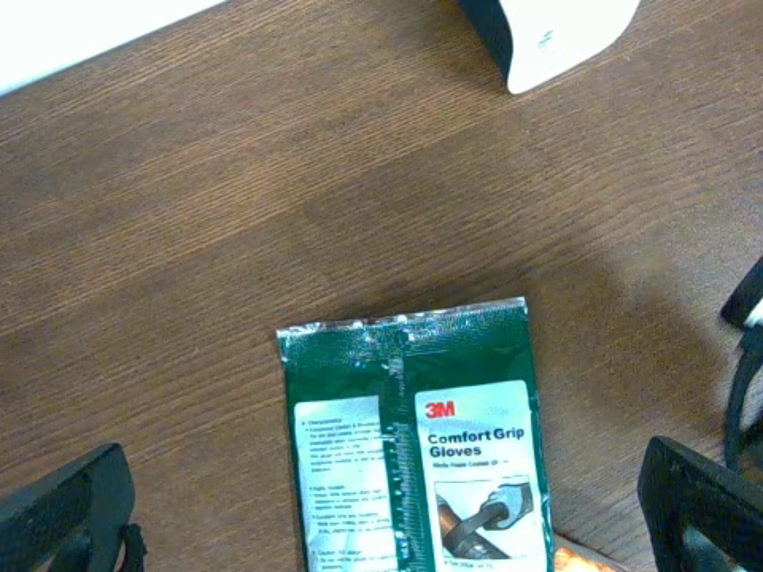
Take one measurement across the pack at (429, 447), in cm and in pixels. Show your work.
Actual size ≈ 13.3 cm
Edges: (294, 464), (540, 434)
Size in the image = sqrt((540 - 294)^2 + (464 - 434)^2) = 248 px
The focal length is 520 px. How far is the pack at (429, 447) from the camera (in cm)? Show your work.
Depth = focal length * actual size / size in the image = 520 * 13.3 / 248 = 27.9 cm
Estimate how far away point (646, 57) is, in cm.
33.3
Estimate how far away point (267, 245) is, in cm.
31.6
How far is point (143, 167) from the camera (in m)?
0.323
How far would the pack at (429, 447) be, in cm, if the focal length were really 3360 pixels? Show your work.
Depth = focal length * actual size / size in the image = 3360 * 13.3 / 248 = 180.2 cm
